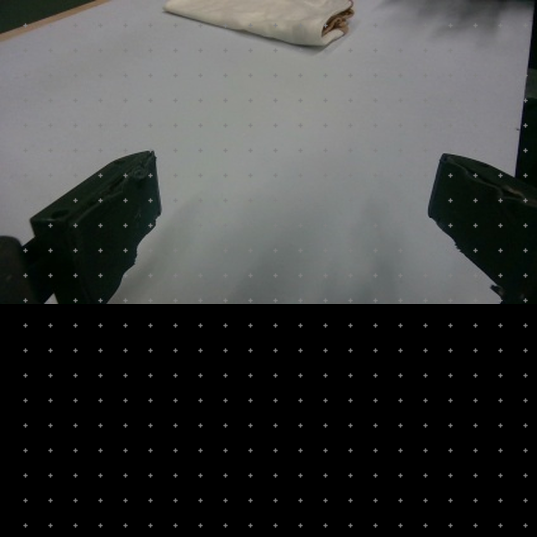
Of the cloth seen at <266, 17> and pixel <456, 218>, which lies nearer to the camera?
pixel <456, 218>
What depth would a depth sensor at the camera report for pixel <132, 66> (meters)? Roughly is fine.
0.27 m
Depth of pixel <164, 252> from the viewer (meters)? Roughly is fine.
0.14 m
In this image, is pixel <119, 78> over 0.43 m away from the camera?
no
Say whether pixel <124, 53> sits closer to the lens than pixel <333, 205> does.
no
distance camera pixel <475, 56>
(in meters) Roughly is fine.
0.25 m
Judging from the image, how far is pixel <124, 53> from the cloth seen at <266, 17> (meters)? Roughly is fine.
0.16 m
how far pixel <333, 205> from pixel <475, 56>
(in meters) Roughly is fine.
0.21 m
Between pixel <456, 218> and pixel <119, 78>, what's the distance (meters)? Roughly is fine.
0.28 m
